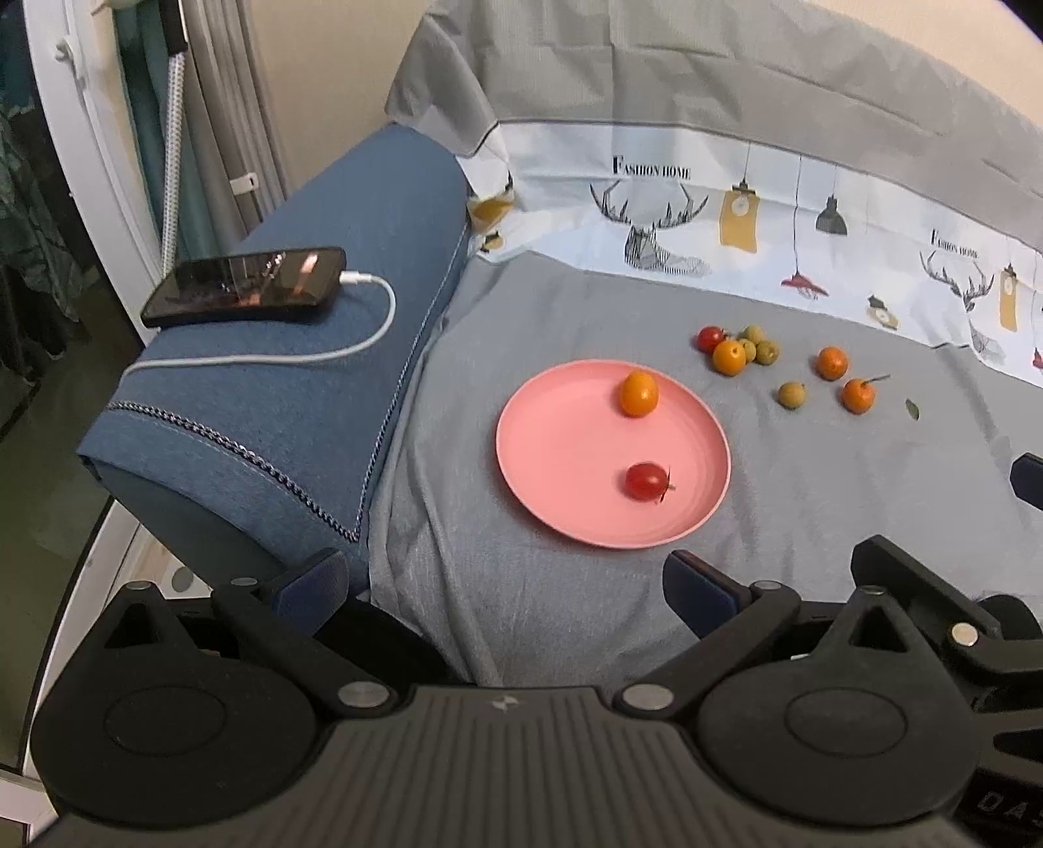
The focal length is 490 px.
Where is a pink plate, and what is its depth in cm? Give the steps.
Pixel: (566, 445)
Edge pixels: (499, 420), (726, 487)
Apparent span = √((726 − 499)² + (487 − 420)²) = 237 px
Real span ≈ 19.6 cm
Distance = focal length × real span ÷ apparent span = 490 × 19.6 ÷ 237 = 40.5 cm
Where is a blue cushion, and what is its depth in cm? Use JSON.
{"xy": [280, 449], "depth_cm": 26.0}
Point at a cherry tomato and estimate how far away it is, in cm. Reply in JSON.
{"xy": [646, 481], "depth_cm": 36.4}
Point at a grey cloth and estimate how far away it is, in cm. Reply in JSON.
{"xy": [523, 605], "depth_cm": 32.7}
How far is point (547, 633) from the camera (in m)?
0.32
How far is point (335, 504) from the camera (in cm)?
29.6
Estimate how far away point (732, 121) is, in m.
0.54
